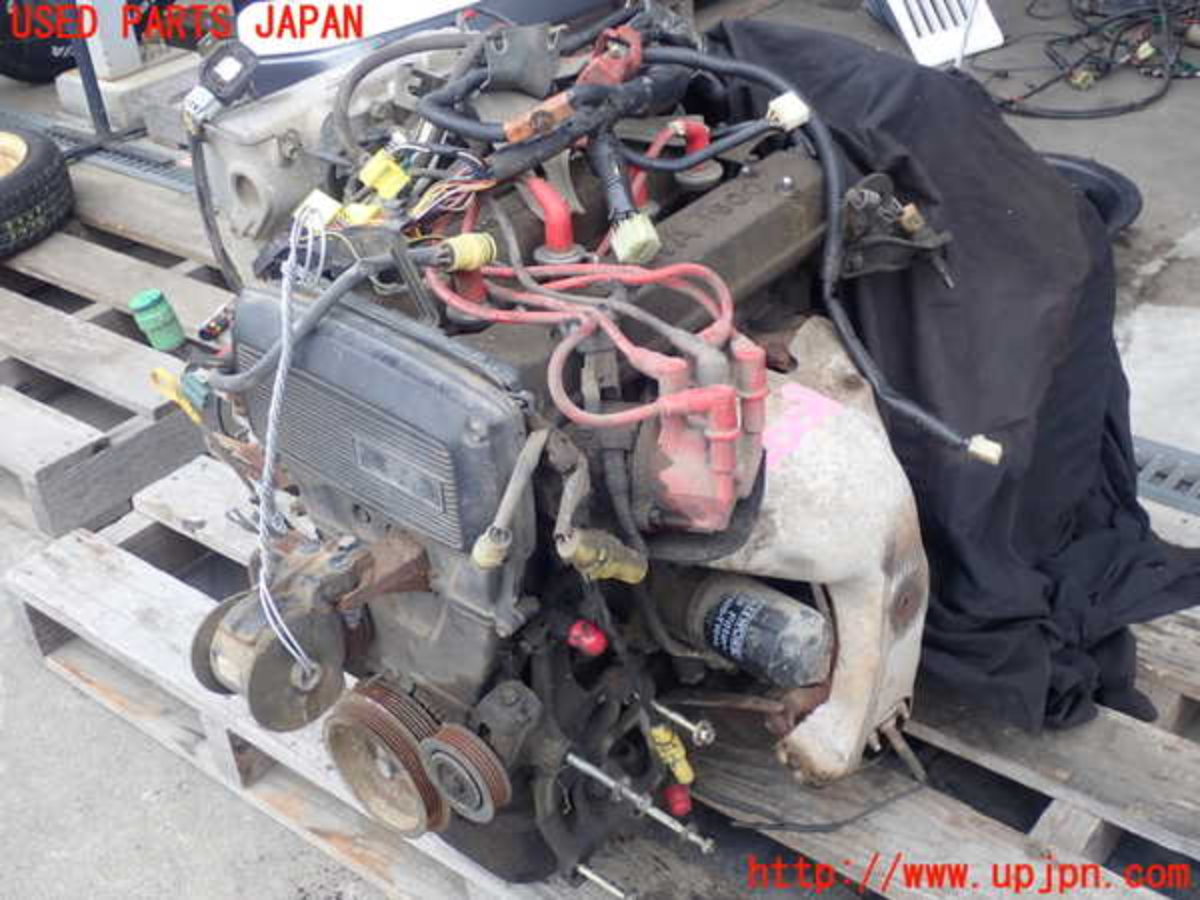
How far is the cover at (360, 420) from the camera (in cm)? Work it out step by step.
Opposite edges: (231, 334), (516, 459)
Physical size ≈ 22.2 cm
Apparent size = √((516 − 231)² + (459 − 334)²) = 311 px
Focal length ≈ 1390 px
Depth = focal length × physical size ÷ apparent size = 1390 × 22.2 ÷ 311 = 99.2 cm
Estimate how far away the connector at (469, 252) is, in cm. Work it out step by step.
Opposite edges: (442, 245), (496, 245)
Physical size ≈ 4.1 cm
Apparent size = 496 − 442 = 54 px
Depth = focal length × physical size ÷ apparent size = 1390 × 4.1 ÷ 54 = 105.5 cm
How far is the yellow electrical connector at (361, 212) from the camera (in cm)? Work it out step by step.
Opposite edges: (338, 215), (382, 214)
Physical size ≈ 3.5 cm
Apparent size = √((382 − 338)² + (215 − 214)²) = 44 px
Depth = focal length × physical size ÷ apparent size = 1390 × 3.5 ÷ 44 = 110.6 cm
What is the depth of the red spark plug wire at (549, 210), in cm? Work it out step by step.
Opposite edges: (535, 175), (564, 255)
Physical size ≈ 6.7 cm
Apparent size = √((564 − 535)² + (255 − 175)²) = 85 px
Depth = focal length × physical size ÷ apparent size = 1390 × 6.7 ÷ 85 = 109.6 cm
